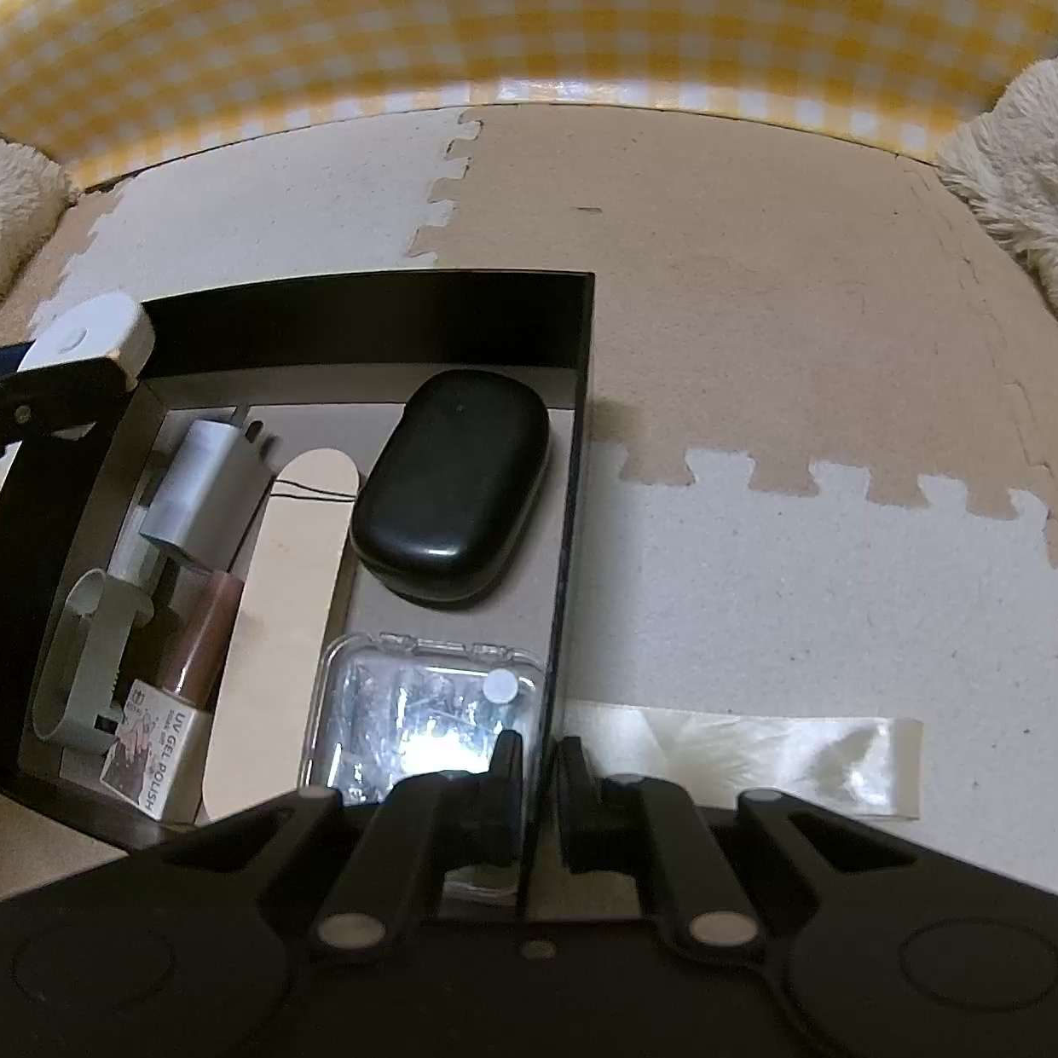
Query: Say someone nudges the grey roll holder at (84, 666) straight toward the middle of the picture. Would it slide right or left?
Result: right
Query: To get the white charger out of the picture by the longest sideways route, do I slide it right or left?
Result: right
